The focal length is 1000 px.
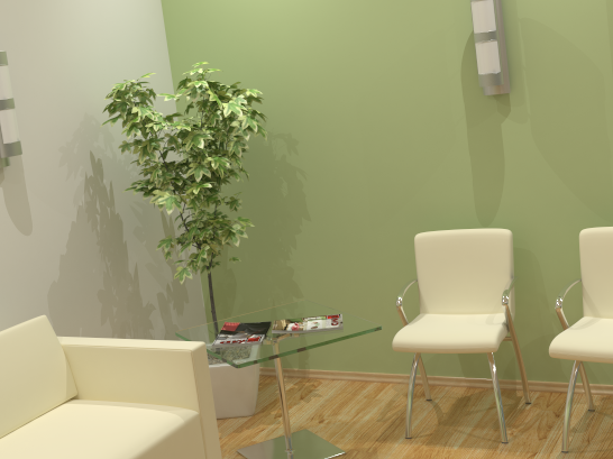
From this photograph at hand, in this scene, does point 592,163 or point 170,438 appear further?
point 592,163

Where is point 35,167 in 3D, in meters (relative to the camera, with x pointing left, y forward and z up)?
(1.33, 4.78, 0.30)

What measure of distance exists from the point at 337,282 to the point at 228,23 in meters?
1.60

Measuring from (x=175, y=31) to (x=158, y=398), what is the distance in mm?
2454

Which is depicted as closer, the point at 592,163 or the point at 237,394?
the point at 592,163

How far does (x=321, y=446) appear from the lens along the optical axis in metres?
4.85

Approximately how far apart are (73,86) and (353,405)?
7.31 ft

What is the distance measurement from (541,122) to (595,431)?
58.0 inches

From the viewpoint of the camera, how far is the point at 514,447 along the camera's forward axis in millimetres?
4637

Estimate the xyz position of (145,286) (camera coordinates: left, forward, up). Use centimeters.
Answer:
(91, 557, -32)

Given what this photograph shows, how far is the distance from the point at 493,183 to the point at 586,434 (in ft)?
4.23

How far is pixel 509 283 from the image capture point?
192 inches

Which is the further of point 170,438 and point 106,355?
point 106,355

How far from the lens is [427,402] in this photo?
5.30m

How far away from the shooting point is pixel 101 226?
17.2 ft

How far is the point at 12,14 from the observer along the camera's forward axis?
4.66m

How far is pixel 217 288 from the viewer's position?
19.8 feet

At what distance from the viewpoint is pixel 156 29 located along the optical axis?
573 cm

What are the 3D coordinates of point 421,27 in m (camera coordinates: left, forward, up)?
(-0.59, 5.14, 1.04)

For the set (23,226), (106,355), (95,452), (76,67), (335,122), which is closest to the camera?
(95,452)

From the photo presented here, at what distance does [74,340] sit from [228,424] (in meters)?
1.18

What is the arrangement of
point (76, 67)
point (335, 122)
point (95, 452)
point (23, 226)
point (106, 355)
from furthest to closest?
point (335, 122) → point (76, 67) → point (23, 226) → point (106, 355) → point (95, 452)

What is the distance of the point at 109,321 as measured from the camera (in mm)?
5272
